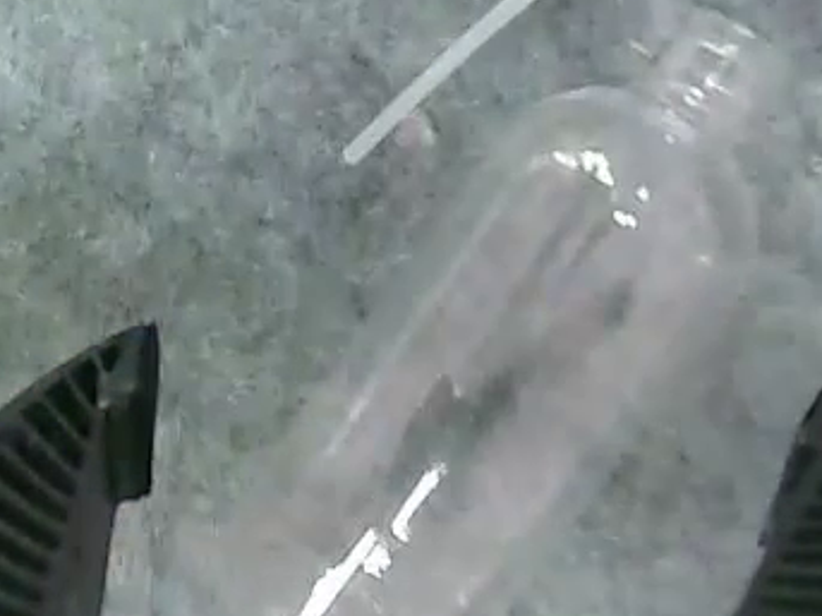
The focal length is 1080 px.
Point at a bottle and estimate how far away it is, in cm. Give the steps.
Location: (585, 264)
Endpoints: (410, 268), (622, 433)
Size in the image = sqrt((622 - 410)**2 + (433 - 268)**2) = 269 px
Physical size ~ 4.6 cm
Depth = focal length * physical size / size in the image = 1080 * 4.6 / 269 = 18.5 cm
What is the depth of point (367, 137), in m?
0.185
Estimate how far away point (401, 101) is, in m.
0.184
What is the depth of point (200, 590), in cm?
19.8
